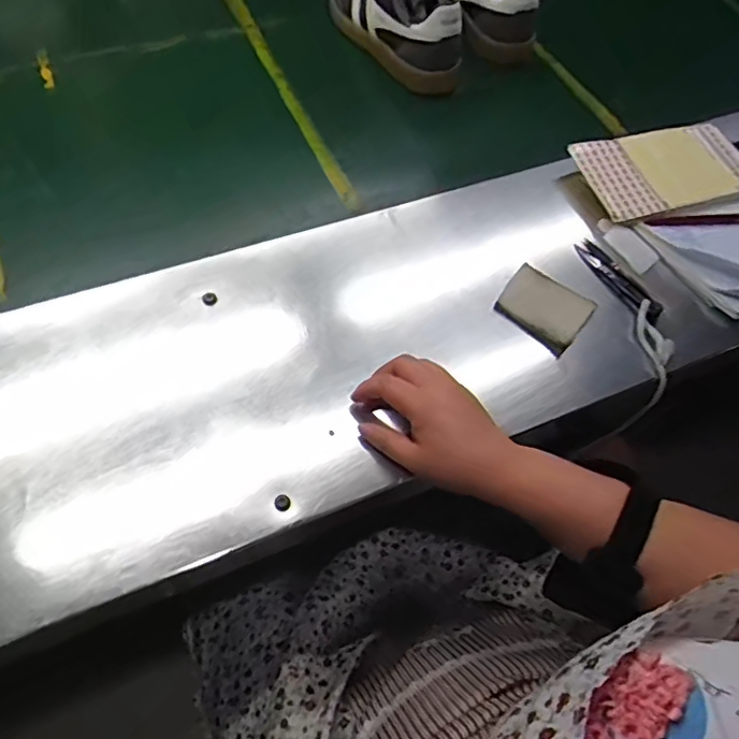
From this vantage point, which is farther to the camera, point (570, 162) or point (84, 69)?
point (84, 69)

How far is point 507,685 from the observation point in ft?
1.35

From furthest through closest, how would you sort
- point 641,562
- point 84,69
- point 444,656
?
1. point 84,69
2. point 444,656
3. point 641,562

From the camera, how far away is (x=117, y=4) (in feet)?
3.54

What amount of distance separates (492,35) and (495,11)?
1.36 inches

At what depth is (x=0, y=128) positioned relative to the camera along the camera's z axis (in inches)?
27.01

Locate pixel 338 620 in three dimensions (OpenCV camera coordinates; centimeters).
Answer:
(-2.7, 22.5, 56.9)

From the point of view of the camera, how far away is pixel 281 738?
47.5 centimetres

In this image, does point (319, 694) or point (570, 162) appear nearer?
point (319, 694)

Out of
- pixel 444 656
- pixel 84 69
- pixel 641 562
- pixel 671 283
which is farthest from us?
pixel 84 69

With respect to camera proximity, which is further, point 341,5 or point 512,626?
point 341,5

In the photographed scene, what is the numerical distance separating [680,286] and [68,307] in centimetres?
55.4

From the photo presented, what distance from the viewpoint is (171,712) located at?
103.8 cm

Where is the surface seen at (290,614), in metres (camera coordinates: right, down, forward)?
(-0.071, 0.221, 0.572)

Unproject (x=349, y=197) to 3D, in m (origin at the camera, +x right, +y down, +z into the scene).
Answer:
(-0.021, -0.186, 0.685)

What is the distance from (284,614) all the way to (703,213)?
1.845 feet

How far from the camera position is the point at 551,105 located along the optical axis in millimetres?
818

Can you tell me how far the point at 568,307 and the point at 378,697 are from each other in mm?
354

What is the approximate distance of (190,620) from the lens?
617mm

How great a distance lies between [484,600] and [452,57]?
23.89 inches

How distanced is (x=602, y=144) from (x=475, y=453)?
0.40 meters

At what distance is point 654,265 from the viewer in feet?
2.02

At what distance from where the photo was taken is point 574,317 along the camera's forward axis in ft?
1.83
